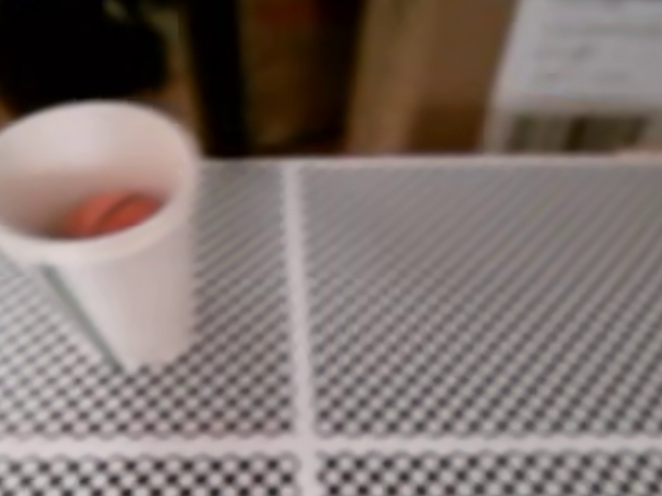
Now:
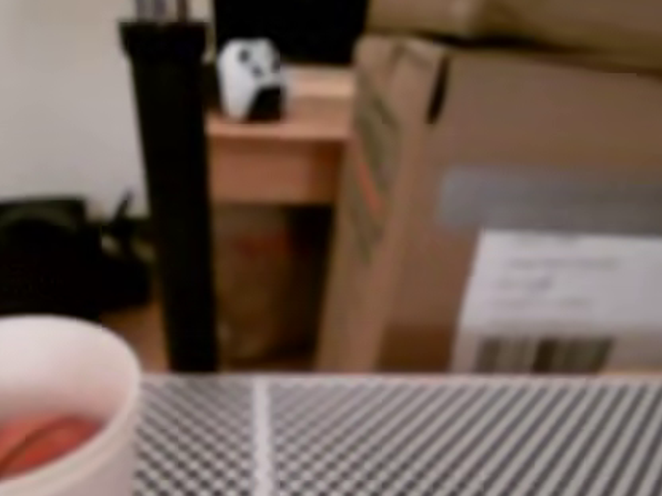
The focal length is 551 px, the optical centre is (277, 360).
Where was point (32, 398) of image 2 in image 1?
[100, 179]
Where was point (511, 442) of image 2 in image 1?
[521, 221]
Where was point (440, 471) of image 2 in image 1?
[452, 247]
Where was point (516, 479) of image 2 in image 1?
[519, 253]
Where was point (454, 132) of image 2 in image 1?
out of view
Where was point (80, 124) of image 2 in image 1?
out of view
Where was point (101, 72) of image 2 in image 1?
out of view
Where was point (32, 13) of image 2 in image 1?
out of view
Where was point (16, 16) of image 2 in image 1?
out of view
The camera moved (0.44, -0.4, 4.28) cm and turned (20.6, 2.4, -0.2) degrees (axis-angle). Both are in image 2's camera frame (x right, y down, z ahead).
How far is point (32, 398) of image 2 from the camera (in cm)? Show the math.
Match in image 1: (100, 179)
Lens distortion: small
Without the rotation = (100, 179) rotated by (-20.6, -2.4, 0.2) degrees = (84, 382)
Shift in x = 84 - 32 = 52 px
Pixels from centre = 84 - 277 = -193 px
Depth = (focal length * move right - pixels from centre * move ahead) / shift = (551 * 0.44 - (-193) * 4.28) / 52 = (242.44 - (-826.04)) / 52 = 1068.48 / 52 = 20.5 cm
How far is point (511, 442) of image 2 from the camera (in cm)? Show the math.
Match in image 1: (521, 221)
Lens distortion: small
Without the rotation = (521, 221) rotated by (-20.6, -2.4, 0.2) degrees = (488, 424)
Shift in x = 488 - 511 = -23 px
Pixels from centre = 488 - 277 = 211 px
Depth = (focal length * move right - pixels from centre * move ahead) / shift = (551 * 0.44 - 211 * 4.28) / (-23) = (242.44 - 903.08) / (-23) = -660.64 / (-23) = 28.7 cm
